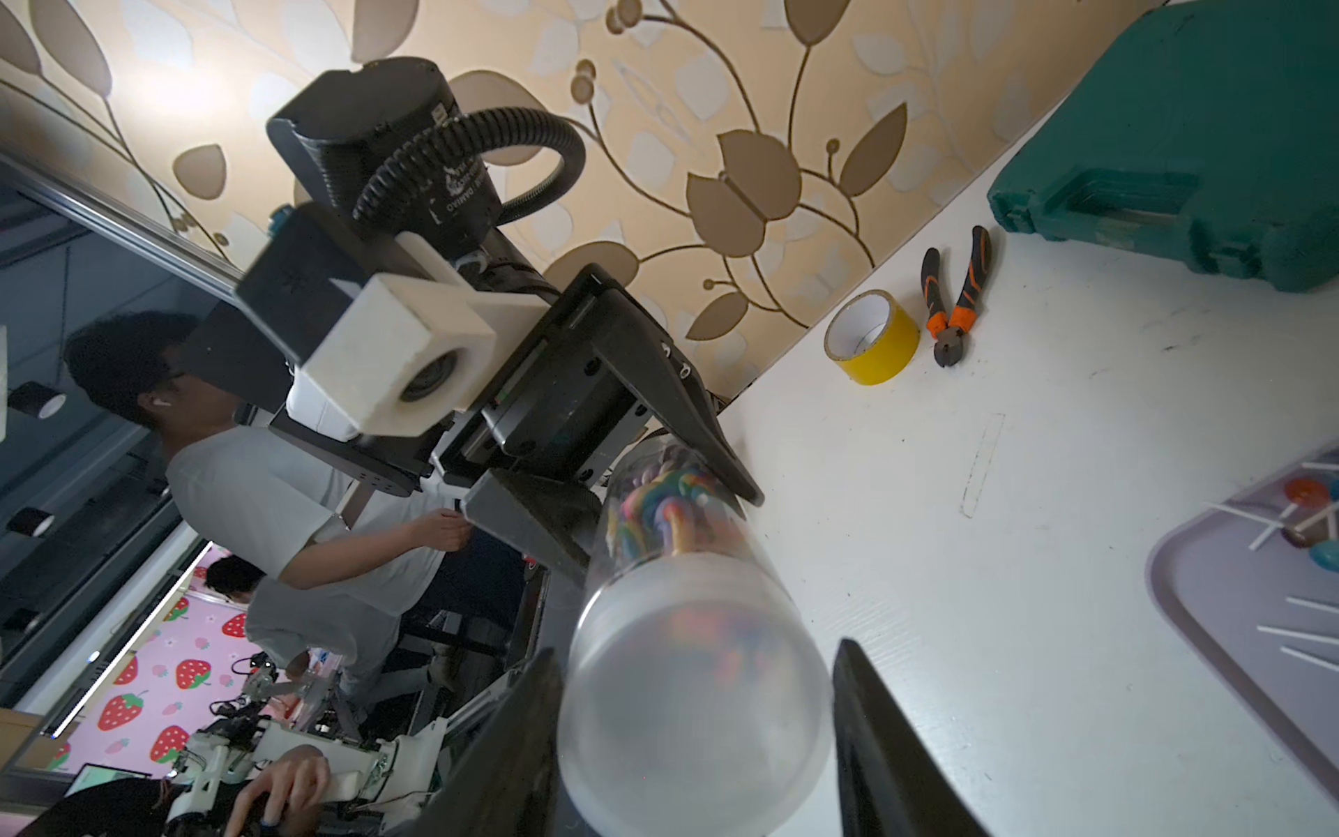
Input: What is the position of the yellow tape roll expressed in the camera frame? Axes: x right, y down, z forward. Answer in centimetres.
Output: (20.3, -6.0, 48.7)
